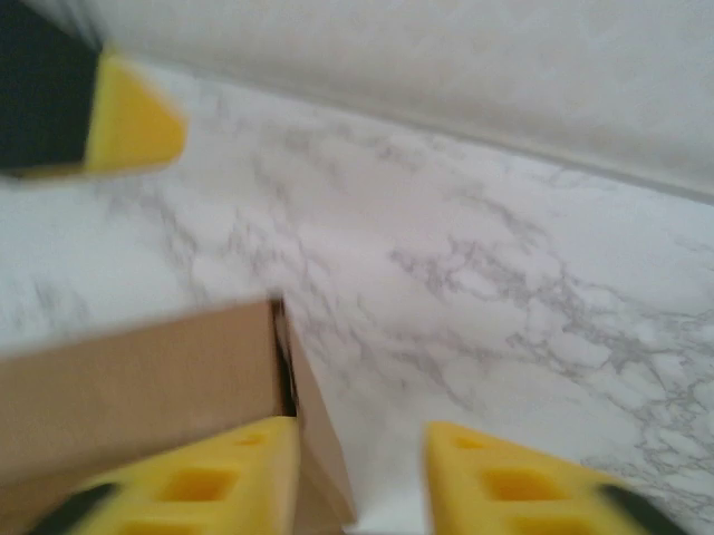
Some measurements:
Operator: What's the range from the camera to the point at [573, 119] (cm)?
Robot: 41.1 cm
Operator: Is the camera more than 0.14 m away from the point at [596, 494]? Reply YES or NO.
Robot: NO
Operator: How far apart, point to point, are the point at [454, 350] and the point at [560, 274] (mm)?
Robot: 109 mm
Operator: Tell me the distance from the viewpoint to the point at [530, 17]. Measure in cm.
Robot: 36.3 cm
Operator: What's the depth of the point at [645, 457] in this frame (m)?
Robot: 0.257 m
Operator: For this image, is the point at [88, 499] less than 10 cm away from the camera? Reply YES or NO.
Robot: YES
